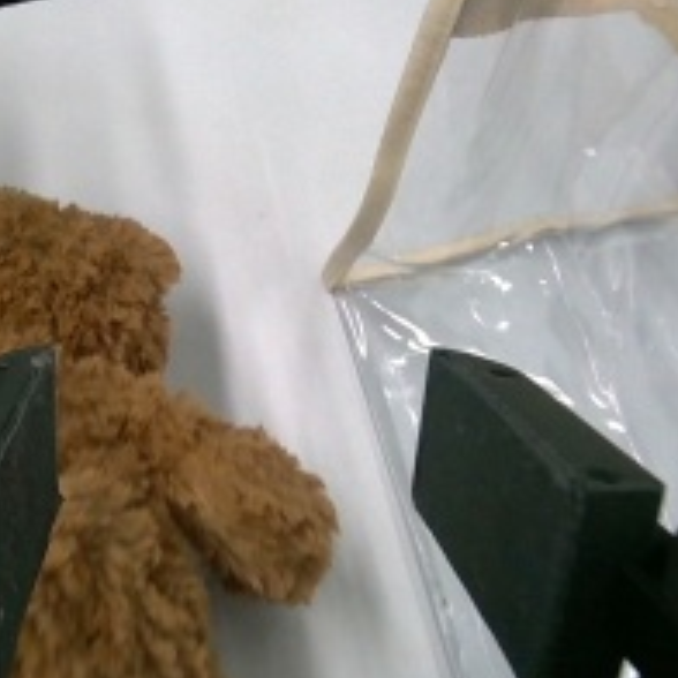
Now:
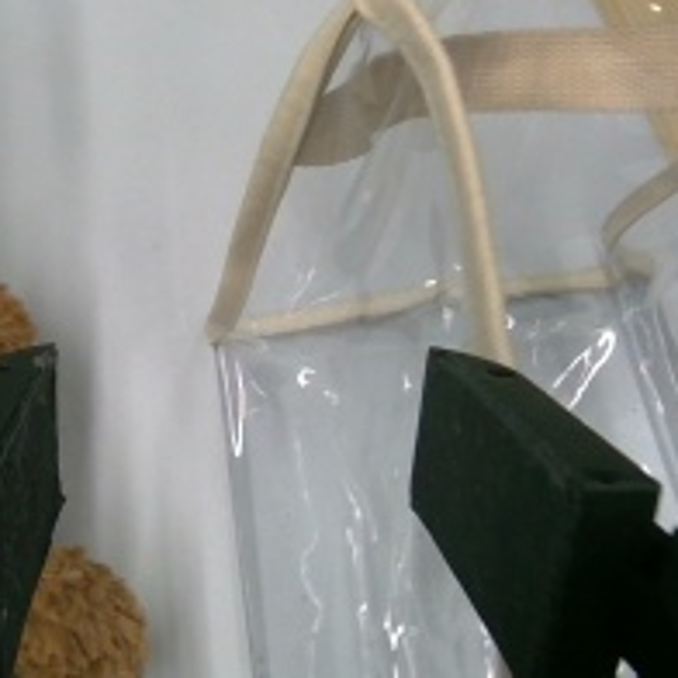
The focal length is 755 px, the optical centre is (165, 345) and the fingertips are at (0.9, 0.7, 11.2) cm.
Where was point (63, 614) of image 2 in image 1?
[266, 474]
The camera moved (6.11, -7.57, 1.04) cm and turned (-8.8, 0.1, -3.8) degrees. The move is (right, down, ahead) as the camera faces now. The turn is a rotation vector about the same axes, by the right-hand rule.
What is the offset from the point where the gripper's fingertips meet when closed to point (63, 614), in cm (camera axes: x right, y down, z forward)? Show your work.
Match in image 1: (266, 474)
Lens distortion: small
Without the rotation = (266, 474) rotated by (8.8, -0.1, 3.8) degrees = (258, 363)
Parallax in y = 363 - 614 = -251 px
Pixels from centre = 363 - 345 = 18 px
Depth = (focal length * move down - pixels from centre * move ahead) / parallax = (755 * (-7.57) - 18 * 1.04) / (-251) = (-5715.35 - 18.72) / (-251) = -5734.07 / (-251) = 22.8 cm
Right of the camera = (x - centre x) * depth / focal length = (63 - 165) * 22.8 / 755 = -3.1 cm
Down from the camera = (y - centre y) * depth / focal length = (614 - 345) * 22.8 / 755 = 8.1 cm
Offset = (right, down, depth) - fingertips = (-3.1, 8.1, 22.8) - (0.9, 0.7, 11.2) = (-4.0, 7.4, 11.6) cm
Is that point where the fingertips would close? no
